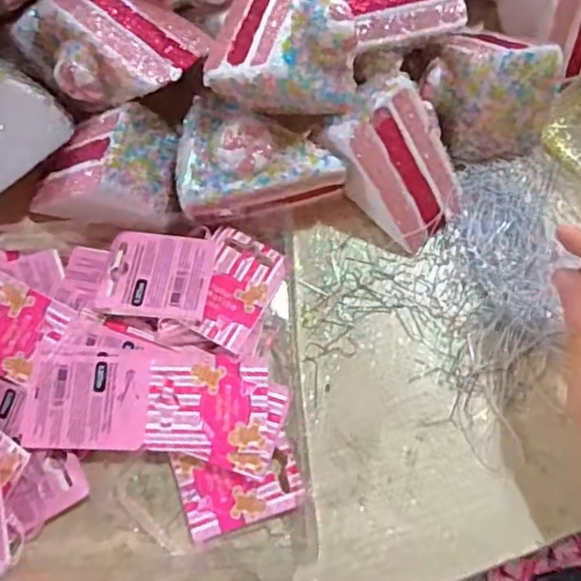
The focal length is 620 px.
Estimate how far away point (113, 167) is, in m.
0.302
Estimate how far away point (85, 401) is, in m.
0.303
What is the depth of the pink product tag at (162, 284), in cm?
32.1
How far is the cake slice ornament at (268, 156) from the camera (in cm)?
32.6
